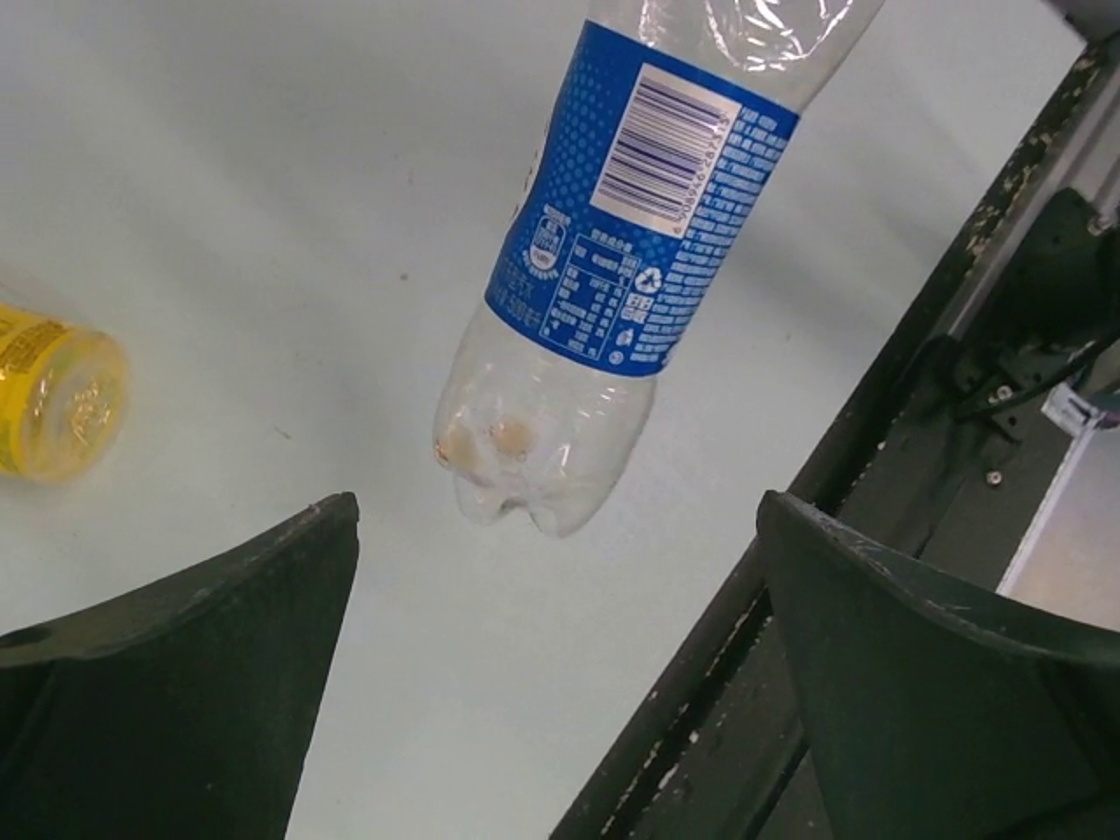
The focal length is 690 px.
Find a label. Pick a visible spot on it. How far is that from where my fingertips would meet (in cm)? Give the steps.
Where the fingertips would meet: pixel (557, 506), depth ≈ 14.9 cm
Label: pixel (658, 158), depth ≈ 15.9 cm
Forward = object depth - fingertip depth = 15.9 - 14.9 = 1.0 cm
Right of the fingertips ≈ 2.3 cm
Down from the fingertips ≈ -8.0 cm
Distance = sqrt(forward^2 + right^2 + down^2) = sqrt(1.0^2 + 2.3^2 + (-8.0)^2) = 8.4 cm
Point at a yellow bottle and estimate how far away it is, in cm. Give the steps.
Position in the image: (63, 375)
Edge pixels: (63, 324), (63, 480)
Span in pixels = 480 - 324 = 156 px
Real span ≈ 6.6 cm
Depth = focal length * real span / span in pixels = 690 * 6.6 / 156 = 29.2 cm
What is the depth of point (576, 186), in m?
0.166
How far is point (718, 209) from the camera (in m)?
0.168
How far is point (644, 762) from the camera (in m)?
0.364
